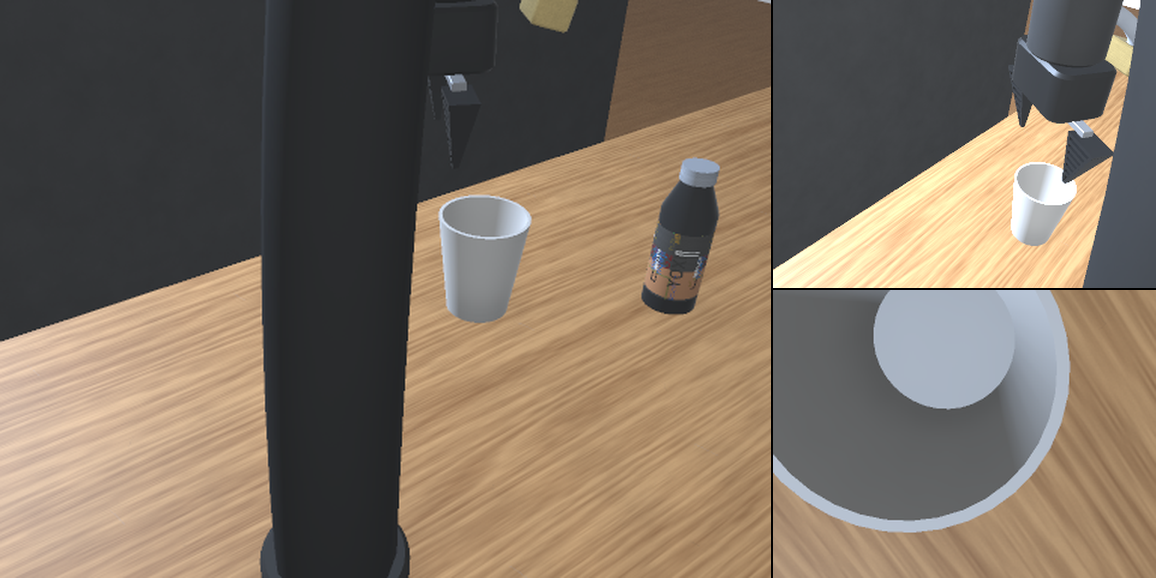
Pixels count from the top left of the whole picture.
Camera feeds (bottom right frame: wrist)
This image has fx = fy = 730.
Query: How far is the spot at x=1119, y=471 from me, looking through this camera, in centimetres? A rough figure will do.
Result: 26 centimetres.
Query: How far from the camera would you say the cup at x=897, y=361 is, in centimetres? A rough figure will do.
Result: 26 centimetres.
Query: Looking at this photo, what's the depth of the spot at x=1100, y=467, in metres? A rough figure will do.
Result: 0.27 metres.
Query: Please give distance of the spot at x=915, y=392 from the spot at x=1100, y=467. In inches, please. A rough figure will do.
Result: 3 inches.
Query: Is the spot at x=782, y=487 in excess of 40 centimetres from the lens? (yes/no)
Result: No.
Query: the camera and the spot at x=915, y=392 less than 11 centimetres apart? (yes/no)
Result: No.
